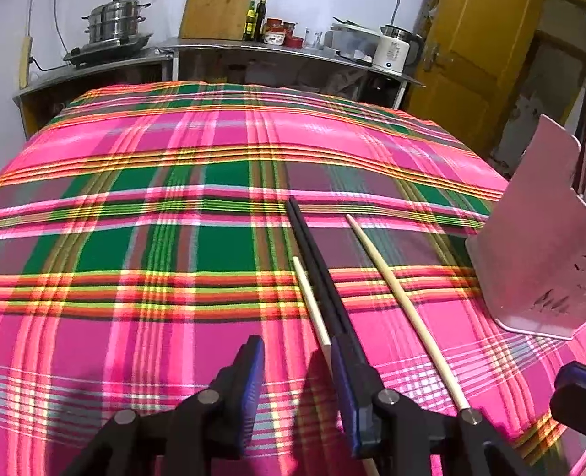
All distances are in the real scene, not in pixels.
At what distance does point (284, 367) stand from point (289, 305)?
3.4 centimetres

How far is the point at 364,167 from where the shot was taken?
262 millimetres

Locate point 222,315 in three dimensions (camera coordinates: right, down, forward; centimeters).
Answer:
(-3.5, 3.7, 13.2)

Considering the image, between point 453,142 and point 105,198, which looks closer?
point 105,198

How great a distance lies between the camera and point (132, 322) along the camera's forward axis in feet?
0.39

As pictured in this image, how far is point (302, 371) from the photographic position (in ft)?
0.39

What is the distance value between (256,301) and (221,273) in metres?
0.03

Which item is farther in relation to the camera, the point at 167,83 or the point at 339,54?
the point at 339,54

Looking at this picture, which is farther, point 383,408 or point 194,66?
point 194,66

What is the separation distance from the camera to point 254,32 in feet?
3.74

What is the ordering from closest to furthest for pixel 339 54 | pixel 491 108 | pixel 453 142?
pixel 453 142 → pixel 339 54 → pixel 491 108

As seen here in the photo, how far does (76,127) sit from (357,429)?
0.42 m

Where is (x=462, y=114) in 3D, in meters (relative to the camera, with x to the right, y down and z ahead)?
(1.027, -0.795, 1.388)

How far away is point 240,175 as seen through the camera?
216 millimetres

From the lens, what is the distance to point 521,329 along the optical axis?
156mm

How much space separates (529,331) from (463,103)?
169.5cm

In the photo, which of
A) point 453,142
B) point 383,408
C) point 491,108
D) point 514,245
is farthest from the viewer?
point 491,108

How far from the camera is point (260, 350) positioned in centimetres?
10.9

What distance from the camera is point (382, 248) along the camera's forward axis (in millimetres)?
187

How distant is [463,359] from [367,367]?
90 mm

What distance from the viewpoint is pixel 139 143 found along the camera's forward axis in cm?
23.8

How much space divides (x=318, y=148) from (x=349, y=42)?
1.30 m

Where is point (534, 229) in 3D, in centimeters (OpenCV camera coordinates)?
(16.4, -1.2, 14.0)
